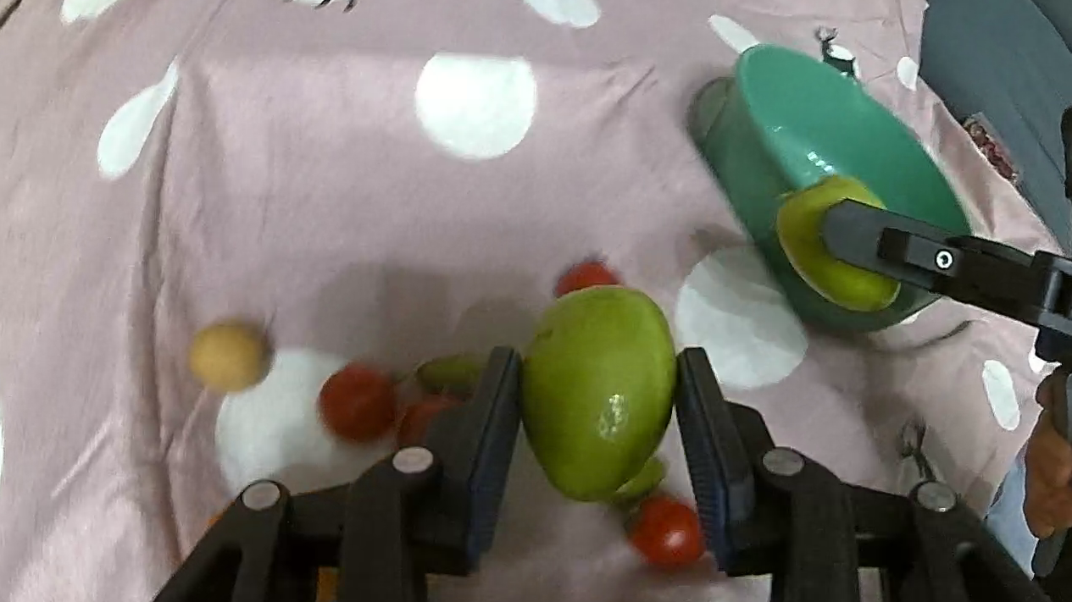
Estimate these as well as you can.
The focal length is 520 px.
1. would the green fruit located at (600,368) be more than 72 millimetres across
No
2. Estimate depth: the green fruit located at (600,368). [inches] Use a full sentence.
The distance between the lens and the green fruit located at (600,368) is 4.1 inches.
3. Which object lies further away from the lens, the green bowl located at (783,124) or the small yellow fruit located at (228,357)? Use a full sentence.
Comparing the green bowl located at (783,124) with the small yellow fruit located at (228,357), the object at greater depth is the green bowl.
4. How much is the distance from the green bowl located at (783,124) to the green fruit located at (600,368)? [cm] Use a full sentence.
The distance from the green bowl located at (783,124) to the green fruit located at (600,368) is 33.0 centimetres.
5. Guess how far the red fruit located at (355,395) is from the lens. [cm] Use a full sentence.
The red fruit located at (355,395) appears at a camera distance of 15.5 centimetres.
